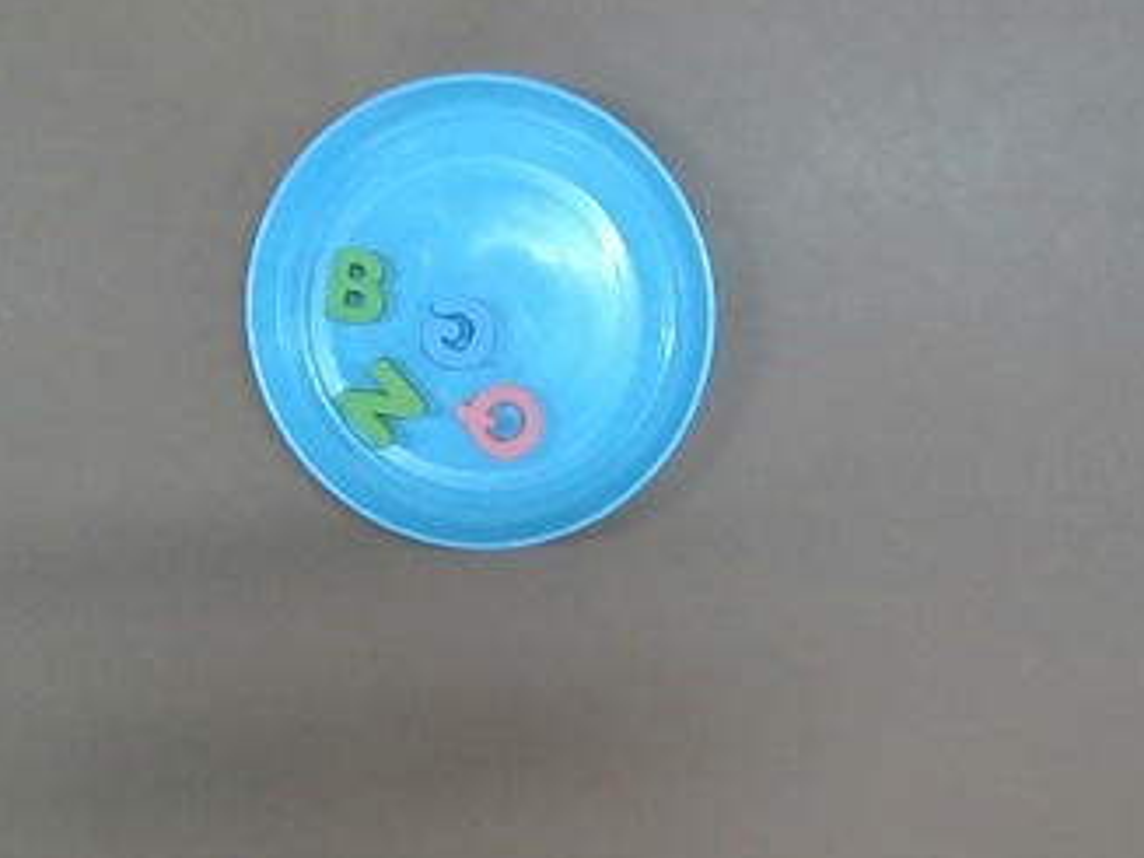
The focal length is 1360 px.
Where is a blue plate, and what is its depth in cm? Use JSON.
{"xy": [484, 316], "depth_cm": 58.8}
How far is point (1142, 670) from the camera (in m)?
0.614
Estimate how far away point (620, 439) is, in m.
0.592
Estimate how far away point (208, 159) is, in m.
0.586
